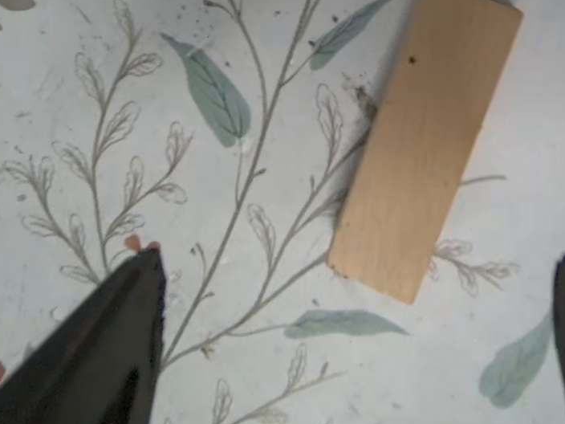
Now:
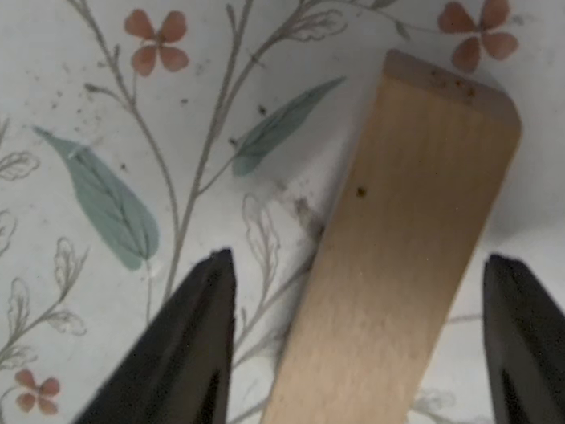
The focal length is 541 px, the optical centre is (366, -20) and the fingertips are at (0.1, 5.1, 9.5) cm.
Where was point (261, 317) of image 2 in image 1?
[326, 183]
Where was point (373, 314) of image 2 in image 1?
[418, 155]
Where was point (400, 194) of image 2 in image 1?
[438, 62]
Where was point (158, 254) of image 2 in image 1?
[249, 133]
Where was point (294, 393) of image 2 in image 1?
[357, 220]
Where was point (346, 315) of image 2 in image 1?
[398, 156]
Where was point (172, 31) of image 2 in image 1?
out of view
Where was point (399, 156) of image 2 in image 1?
[438, 33]
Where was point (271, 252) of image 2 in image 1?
[336, 130]
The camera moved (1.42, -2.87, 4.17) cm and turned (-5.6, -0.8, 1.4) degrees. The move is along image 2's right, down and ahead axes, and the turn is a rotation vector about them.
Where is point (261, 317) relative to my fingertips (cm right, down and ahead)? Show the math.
Match in image 1: (326, 183)
Lens distortion: small
With the camera's turn undone = (326, 183) rotated by (5.6, 0.8, -1.4) degrees = (339, 125)
Parallax in y = 125 - 317 = -192 px
Pixels from centre = 125 - (-20) = 145 px
Depth = (focal length * move down - pixels from centre * move ahead) / parallax = (541 * (-2.87) - 145 * 4.17) / (-192) = (-1552.67 - 604.65) / (-192) = -2157.32 / (-192) = 11.2 cm
Right of the camera ≈ -2.2 cm
Down from the camera ≈ 6.5 cm
Offset = (right, down, depth) - fingertips = (-2.2, 6.5, 11.2) - (0.1, 5.1, 9.5) = (-2.3, 1.4, 1.7) cm
Is that point where the fingertips would close? no
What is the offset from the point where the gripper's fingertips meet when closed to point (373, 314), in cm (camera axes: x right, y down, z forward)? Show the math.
Match in image 1: (418, 155)
Lens distortion: small
With the camera's turn undone = (418, 155) rotated by (5.6, 0.8, -1.4) degrees = (428, 97)
Parallax in y = 97 - 314 = -217 px
Pixels from centre = 97 - (-20) = 117 px
Depth = (focal length * move down - pixels from centre * move ahead) / parallax = (541 * (-2.87) - 117 * 4.17) / (-217) = (-1552.67 - 487.89) / (-217) = -2040.56 / (-217) = 9.4 cm
Right of the camera ≈ 0.1 cm
Down from the camera ≈ 5.4 cm
Offset = (right, down, depth) - fingertips = (0.1, 5.4, 9.4) - (0.1, 5.1, 9.5) = (0.0, 0.3, -0.1) cm
Is that point where the fingertips would close? yes
